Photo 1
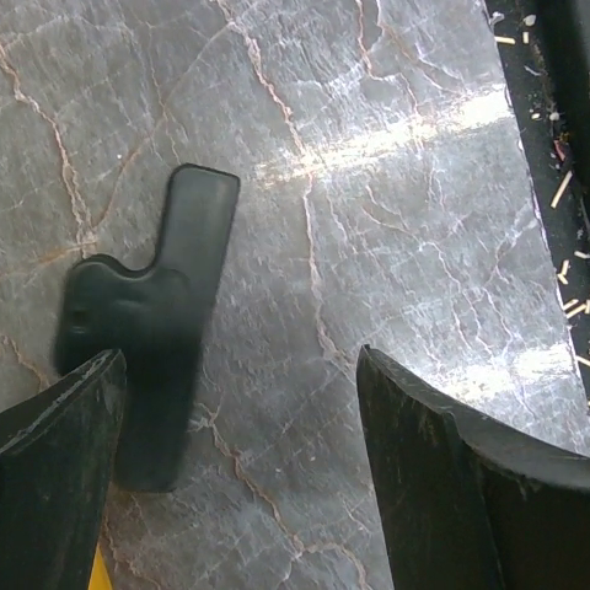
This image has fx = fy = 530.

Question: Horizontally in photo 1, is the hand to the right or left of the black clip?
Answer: Right.

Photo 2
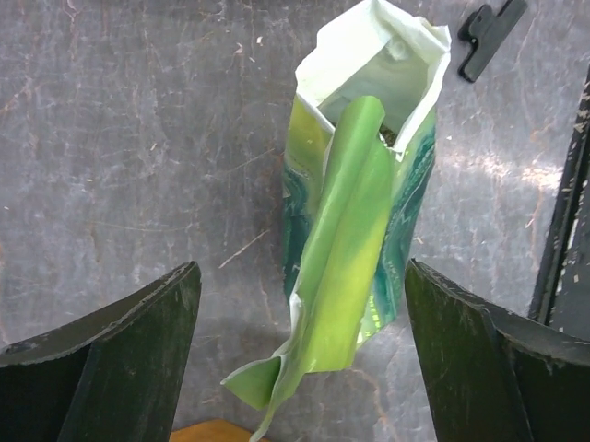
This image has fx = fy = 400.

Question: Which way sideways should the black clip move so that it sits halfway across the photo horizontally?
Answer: Left.

